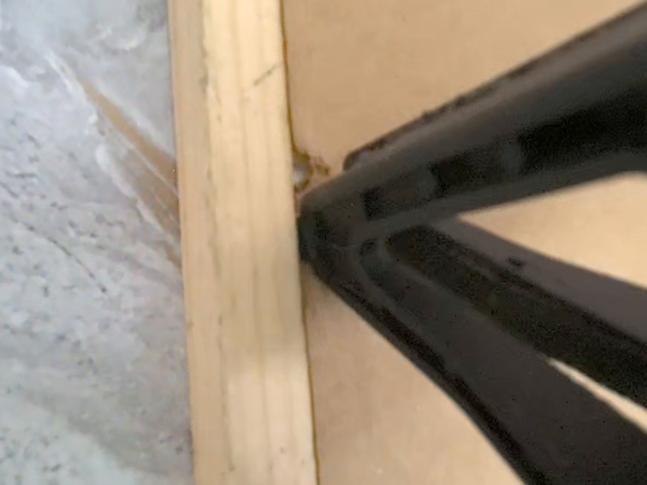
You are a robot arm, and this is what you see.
**Given the spot at <542, 475> and the spot at <133, 12>, return the one farther from the camera.
A. the spot at <133, 12>
B. the spot at <542, 475>**
A. the spot at <133, 12>

**Estimate the camera's range to the spot at <287, 413>.
A. 18 centimeters
B. 9 centimeters
C. 34 centimeters**
B. 9 centimeters

**How distant is the spot at <133, 12> from the spot at <287, 413>?
A. 13 centimeters
B. 7 centimeters**
B. 7 centimeters

**I want to know how far the spot at <248, 396> is from the camera.
A. 5 centimeters
B. 9 centimeters**
B. 9 centimeters

